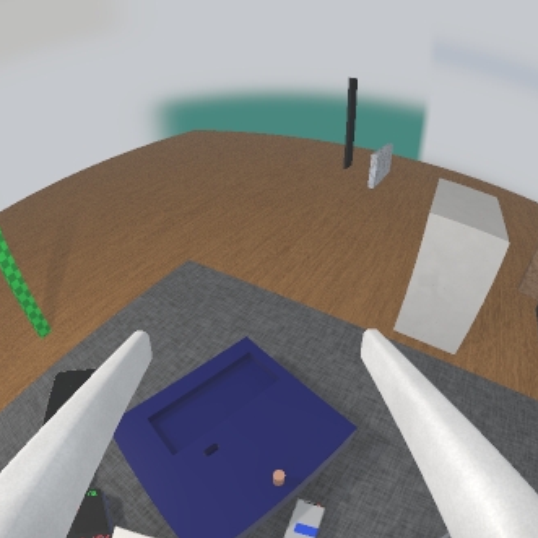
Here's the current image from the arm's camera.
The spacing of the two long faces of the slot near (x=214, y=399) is 0.045 m.
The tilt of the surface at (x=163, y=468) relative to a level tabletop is 0°.
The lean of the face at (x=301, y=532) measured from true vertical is 90°.
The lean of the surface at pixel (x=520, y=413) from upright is 90°.
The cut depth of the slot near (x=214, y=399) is 0.009 m.
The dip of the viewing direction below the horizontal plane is 35°.
